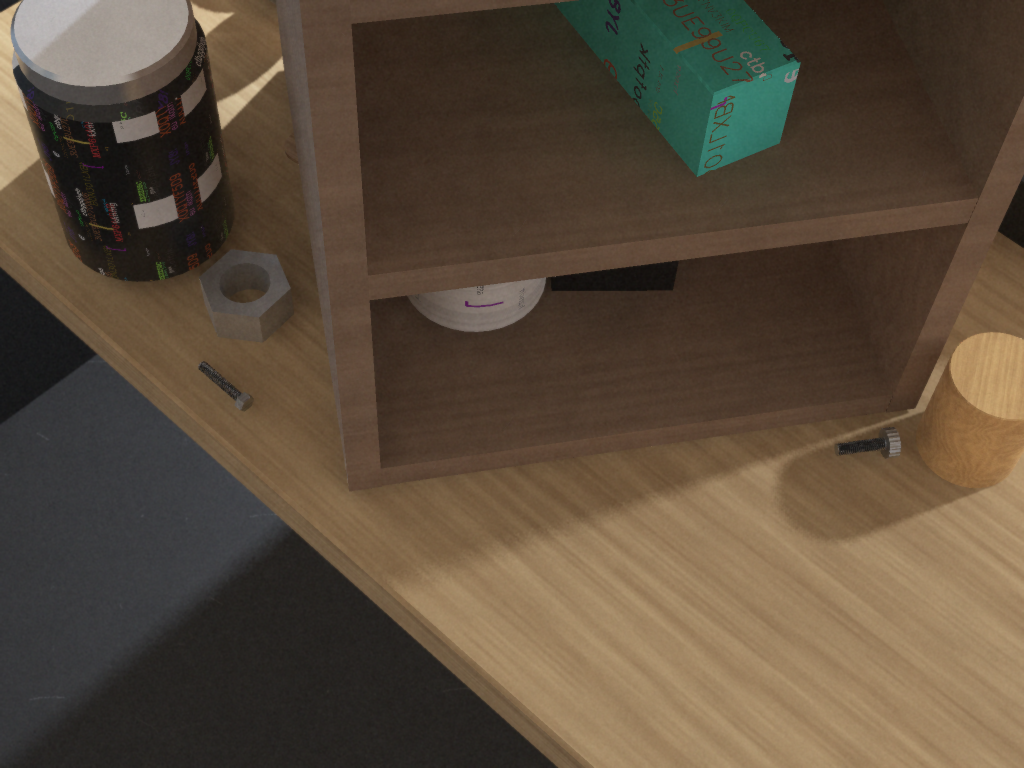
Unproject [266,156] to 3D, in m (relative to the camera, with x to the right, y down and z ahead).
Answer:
(-0.129, -0.120, 0.796)

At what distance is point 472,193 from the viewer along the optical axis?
58.2 cm

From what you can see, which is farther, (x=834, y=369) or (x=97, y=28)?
(x=834, y=369)

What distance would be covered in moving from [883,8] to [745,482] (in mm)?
217

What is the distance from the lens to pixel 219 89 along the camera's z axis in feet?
2.70

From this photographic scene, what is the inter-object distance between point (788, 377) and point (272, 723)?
2.561 ft

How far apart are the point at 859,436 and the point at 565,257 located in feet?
0.69

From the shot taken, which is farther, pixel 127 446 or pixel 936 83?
pixel 127 446

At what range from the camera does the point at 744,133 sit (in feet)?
1.92

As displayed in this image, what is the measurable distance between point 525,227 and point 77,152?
0.22m

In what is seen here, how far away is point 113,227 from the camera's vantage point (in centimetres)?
70.5

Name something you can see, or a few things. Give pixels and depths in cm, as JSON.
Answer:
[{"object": "cylinder", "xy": [976, 413], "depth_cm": 65.3}, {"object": "jar", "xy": [126, 131], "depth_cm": 65.5}]

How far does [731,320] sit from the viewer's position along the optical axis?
2.375 feet

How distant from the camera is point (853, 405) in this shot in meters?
0.70

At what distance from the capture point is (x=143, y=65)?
2.101 feet

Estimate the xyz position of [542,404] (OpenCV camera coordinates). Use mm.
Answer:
(14, 9, 692)

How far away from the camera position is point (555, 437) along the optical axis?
2.239 ft
